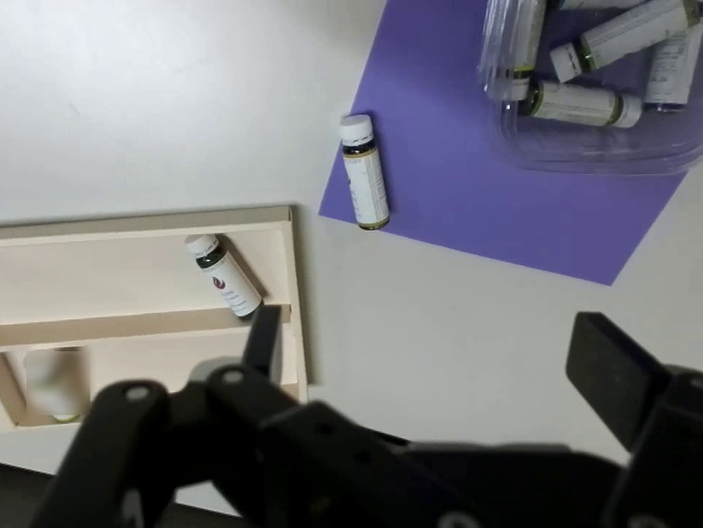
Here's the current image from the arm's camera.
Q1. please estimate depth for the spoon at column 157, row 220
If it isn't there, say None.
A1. None

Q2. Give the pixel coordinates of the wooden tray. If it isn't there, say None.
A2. column 85, row 283

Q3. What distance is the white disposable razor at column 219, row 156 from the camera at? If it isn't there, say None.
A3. None

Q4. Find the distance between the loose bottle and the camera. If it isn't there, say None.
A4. 366 mm.

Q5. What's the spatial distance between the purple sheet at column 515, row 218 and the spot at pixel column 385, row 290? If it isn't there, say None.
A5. 117 mm.

